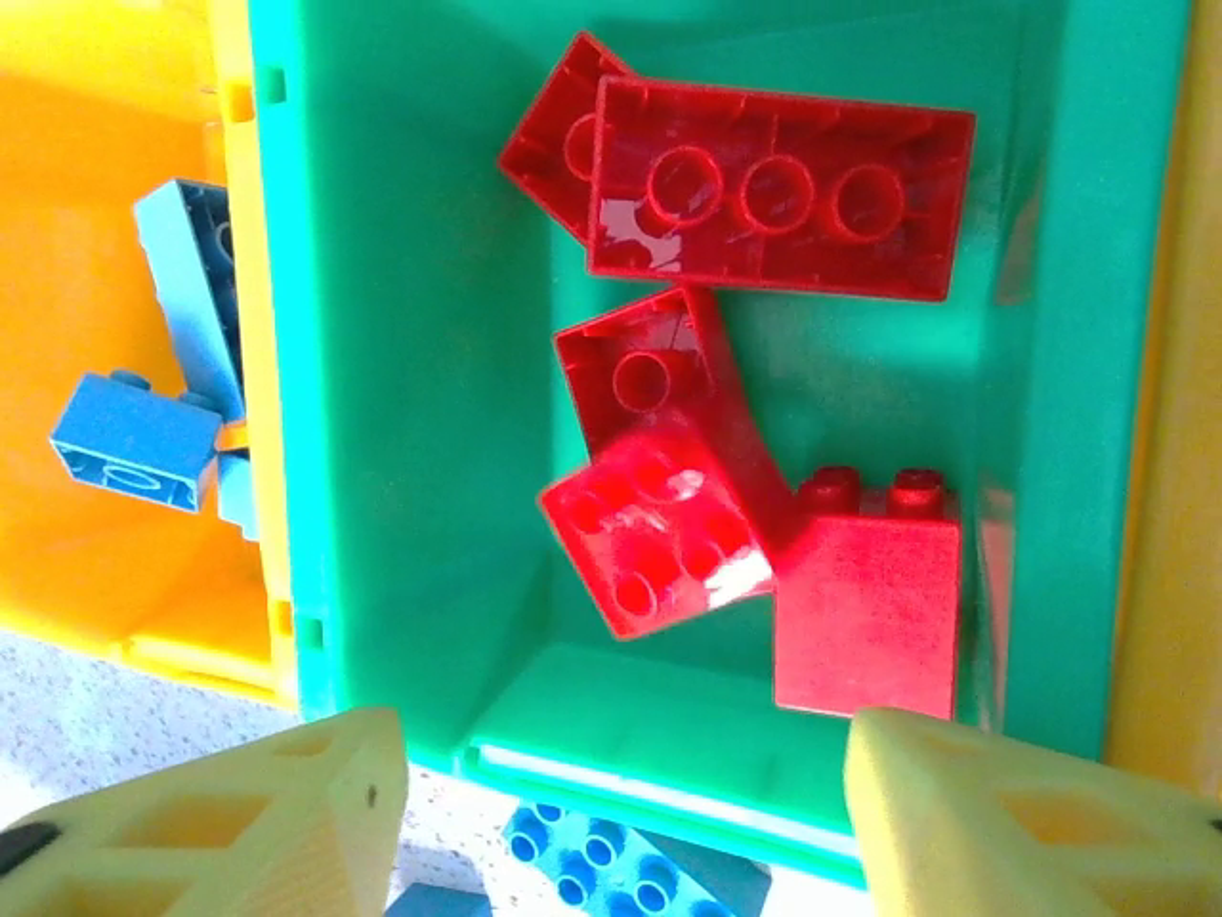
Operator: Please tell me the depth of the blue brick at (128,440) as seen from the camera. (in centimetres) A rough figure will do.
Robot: About 18 cm from the camera.
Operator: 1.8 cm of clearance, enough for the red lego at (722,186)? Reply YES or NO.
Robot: NO
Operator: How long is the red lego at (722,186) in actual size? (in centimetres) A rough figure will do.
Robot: It's 6 cm long.
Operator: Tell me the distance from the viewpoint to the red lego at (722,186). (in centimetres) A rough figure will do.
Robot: Approximately 13 cm.
